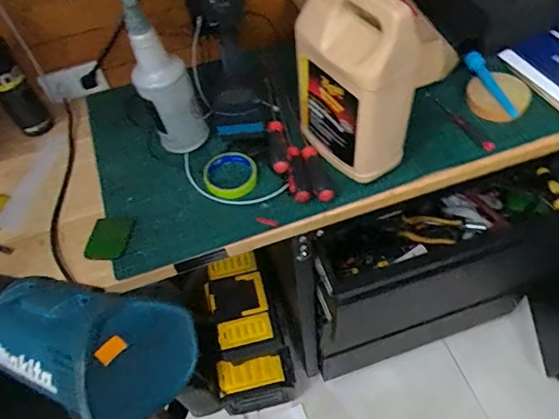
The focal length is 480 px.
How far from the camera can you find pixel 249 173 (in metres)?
0.792

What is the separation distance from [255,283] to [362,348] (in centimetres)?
32.7

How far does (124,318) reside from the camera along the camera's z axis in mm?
276

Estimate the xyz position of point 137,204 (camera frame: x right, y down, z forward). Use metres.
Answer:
(-0.244, -0.009, 0.825)

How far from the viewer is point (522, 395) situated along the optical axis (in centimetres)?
125.1

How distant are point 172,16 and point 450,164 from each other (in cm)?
67.7

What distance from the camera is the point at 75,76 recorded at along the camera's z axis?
1.004m

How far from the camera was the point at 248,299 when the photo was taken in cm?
128.7

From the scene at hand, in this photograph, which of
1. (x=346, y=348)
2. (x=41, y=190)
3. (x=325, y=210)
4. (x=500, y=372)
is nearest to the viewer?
(x=325, y=210)

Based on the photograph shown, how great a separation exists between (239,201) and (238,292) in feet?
1.885

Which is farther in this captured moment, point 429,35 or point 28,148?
point 28,148

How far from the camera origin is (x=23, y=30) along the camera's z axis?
39.63 inches

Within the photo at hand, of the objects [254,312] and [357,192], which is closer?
[357,192]

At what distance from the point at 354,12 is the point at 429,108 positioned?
29.1 cm

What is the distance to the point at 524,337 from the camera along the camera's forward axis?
4.208 ft

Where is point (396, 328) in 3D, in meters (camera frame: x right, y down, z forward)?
(0.285, 0.288, 1.169)

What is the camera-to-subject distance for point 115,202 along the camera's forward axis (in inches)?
32.90

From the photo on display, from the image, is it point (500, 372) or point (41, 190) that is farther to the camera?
point (500, 372)

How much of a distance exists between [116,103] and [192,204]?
1.118 ft

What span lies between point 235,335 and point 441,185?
2.218ft

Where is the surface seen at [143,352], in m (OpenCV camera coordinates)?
(-0.078, 0.082, 0.276)

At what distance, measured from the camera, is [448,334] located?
4.373ft

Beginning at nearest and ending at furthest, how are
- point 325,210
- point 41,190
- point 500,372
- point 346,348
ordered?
point 325,210, point 41,190, point 346,348, point 500,372
